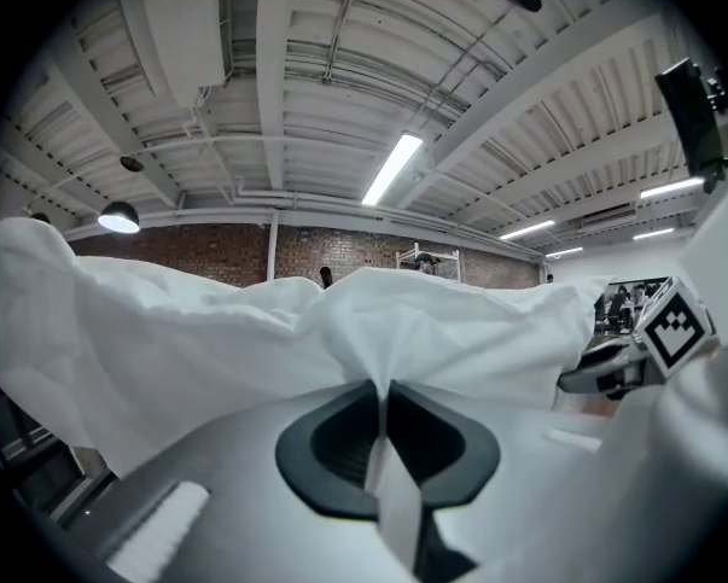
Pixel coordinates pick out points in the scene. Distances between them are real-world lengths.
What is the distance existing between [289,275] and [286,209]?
3.670 ft

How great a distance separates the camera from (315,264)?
286.8 centimetres

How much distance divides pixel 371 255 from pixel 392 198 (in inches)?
41.22

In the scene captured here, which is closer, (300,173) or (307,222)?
(300,173)

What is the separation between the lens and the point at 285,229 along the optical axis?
276.4 cm

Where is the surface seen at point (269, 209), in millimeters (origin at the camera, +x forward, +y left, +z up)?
(2562, 1476, 1274)

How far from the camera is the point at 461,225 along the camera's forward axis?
330.0 centimetres

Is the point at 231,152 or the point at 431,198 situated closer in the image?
the point at 231,152

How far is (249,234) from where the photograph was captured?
2586 millimetres

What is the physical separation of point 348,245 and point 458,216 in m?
2.440

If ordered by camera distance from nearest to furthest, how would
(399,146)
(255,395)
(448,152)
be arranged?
(255,395)
(399,146)
(448,152)

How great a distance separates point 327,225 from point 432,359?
315.3 centimetres

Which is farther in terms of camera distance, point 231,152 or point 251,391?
point 231,152

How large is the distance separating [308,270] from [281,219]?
0.959 meters

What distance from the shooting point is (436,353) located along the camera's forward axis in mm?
94

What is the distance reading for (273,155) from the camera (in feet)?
5.417

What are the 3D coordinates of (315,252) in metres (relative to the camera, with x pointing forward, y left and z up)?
(2.888, 0.783, 0.624)

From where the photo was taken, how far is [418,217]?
10.094 feet

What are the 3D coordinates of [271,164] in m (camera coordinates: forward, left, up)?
(1.783, 1.107, 1.482)

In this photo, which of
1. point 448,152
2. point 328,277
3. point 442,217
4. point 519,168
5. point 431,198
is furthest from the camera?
point 442,217

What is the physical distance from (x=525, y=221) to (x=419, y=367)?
5.287 metres

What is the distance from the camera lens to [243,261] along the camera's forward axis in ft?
8.309

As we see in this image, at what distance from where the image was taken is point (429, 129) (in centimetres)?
158.8
